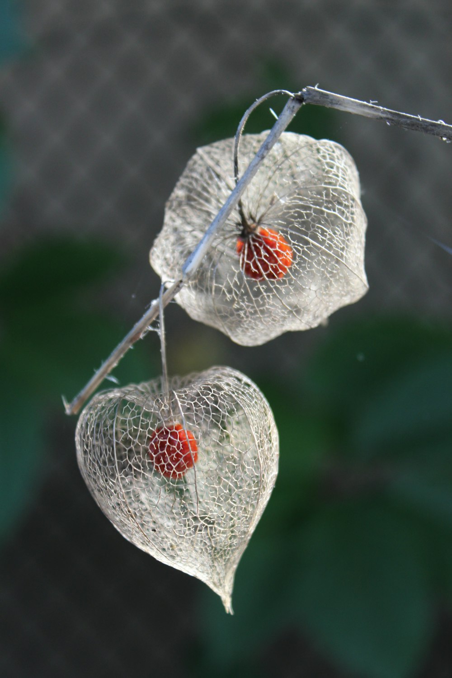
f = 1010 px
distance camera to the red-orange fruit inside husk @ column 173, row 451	21 cm
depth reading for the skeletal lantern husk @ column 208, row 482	22 cm
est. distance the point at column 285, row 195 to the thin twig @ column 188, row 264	4 cm
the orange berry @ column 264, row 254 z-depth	22 cm
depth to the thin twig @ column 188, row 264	19 cm
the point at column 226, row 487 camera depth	22 cm
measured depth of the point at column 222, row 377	22 cm
